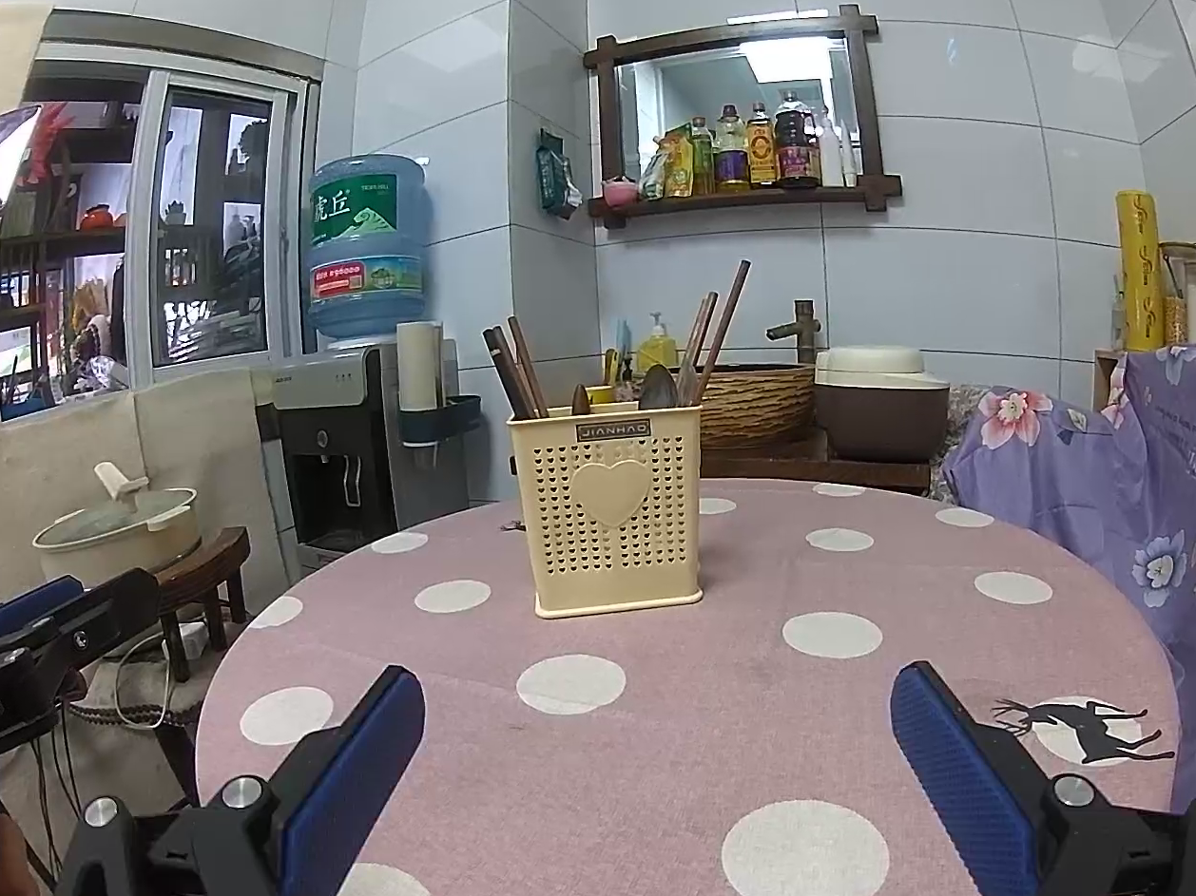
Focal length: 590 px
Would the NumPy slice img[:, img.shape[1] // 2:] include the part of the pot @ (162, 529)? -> No
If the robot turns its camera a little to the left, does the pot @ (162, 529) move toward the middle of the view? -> Yes
